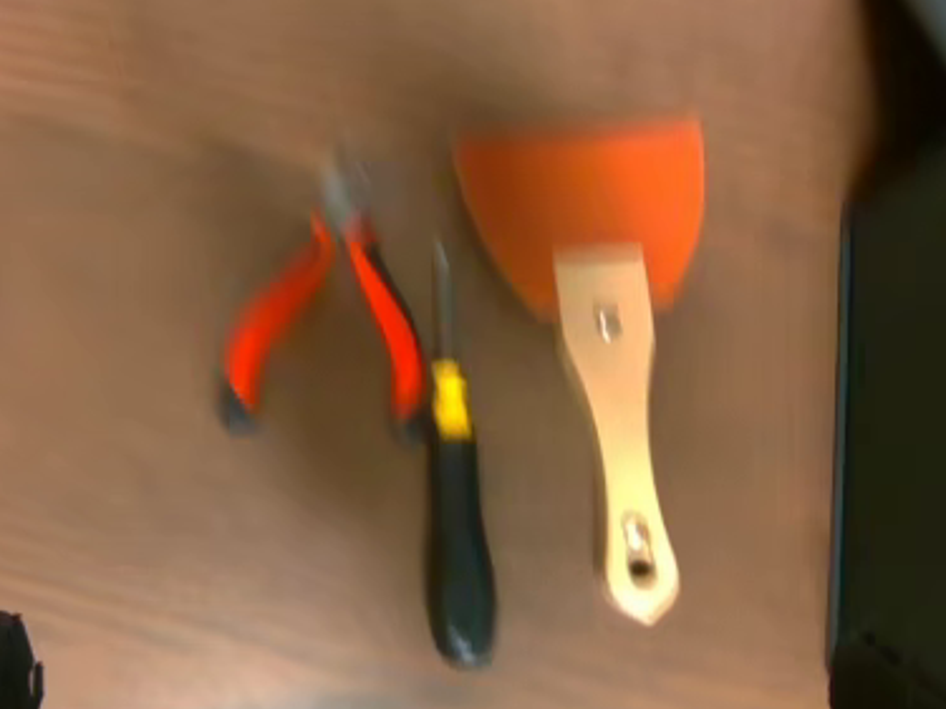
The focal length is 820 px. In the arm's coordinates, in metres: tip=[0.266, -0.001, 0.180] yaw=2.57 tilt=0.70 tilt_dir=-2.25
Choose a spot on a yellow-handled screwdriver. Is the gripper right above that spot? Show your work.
Yellow-handled screwdriver: pixel (462, 599)
Where the gripper would land: (382, 602)
Error right in the picture: about 0.026 m
Error up in the picture: about 0.001 m
Picture right, in the arm's axes = (cos(yaw), sin(yaw)) = (cos(2.57), sin(2.57)) = (-0.841, 0.541)
Picture up, in the arm's axes = (-sin(yaw), cos(yaw)) = (-0.541, -0.841)
Move = error right * picture right + error up * picture up = 0.026 * (-0.841, 0.541) + 0.001 * (-0.541, -0.841) = (-0.022, 0.013) m
Goal = tip + move = (0.266, -0.001) + (-0.022, 0.013) = (0.244, 0.012) m
Distance to move = sqrt((-0.022)^2 + 0.013^2) = 0.026 m
Lined up (within 0.02 m)? 0.026 >= 0.02, so no
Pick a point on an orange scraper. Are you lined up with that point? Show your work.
Orange scraper: pixel (586, 198)
Where the gripper would land: (382, 602)
Error right in the picture: about 0.073 m
Error up in the picture: about 0.148 m
Picture right, in the arm's axes = (cos(yaw), sin(yaw)) = (cos(2.57), sin(2.57)) = (-0.841, 0.541)
Picture up, in the arm's axes = (-sin(yaw), cos(yaw)) = (-0.541, -0.841)
Move = error right * picture right + error up * picture up = 0.073 * (-0.841, 0.541) + 0.148 * (-0.541, -0.841) = (-0.141, -0.085) m
Goal = tip + move = (0.266, -0.001) + (-0.141, -0.085) = (0.125, -0.086) m
Distance to move = sqrt((-0.141)^2 + (-0.085)^2) = 0.165 m
Lined up (within 0.02 m)? 0.165 >= 0.02, so no
